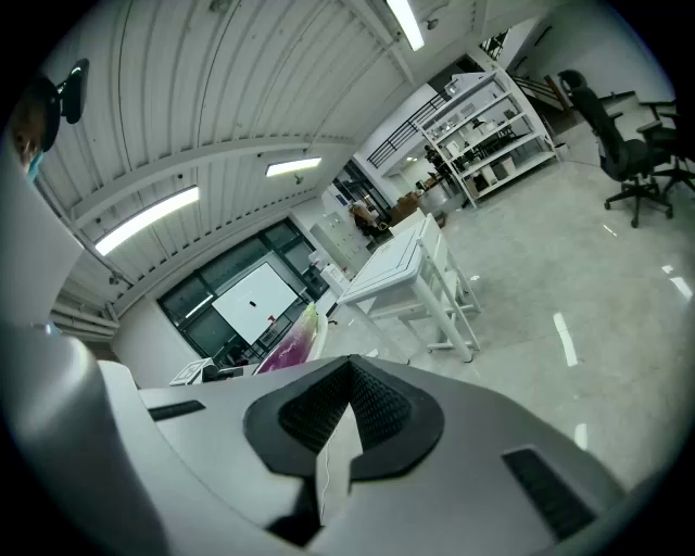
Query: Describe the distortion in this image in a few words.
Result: Strong fisheye distortion with dark corners
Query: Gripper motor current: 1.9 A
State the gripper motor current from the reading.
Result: The gripper motor current is 1.9 A.
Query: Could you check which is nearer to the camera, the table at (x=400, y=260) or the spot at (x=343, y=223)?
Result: table at (x=400, y=260)
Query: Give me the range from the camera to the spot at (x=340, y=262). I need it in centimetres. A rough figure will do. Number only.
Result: 354
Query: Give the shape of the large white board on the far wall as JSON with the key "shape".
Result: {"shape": "rectangle"}
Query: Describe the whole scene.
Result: A tilted, wide-angle view shows a bright indoor workspace with a shiny pale floor and a ribbed white ceiling with strip lights. A white table stands near the middle, with a white shelving unit and black office chairs to the right. A grey and black gripper fills the bottom of the view, with a purple object just beyond it.
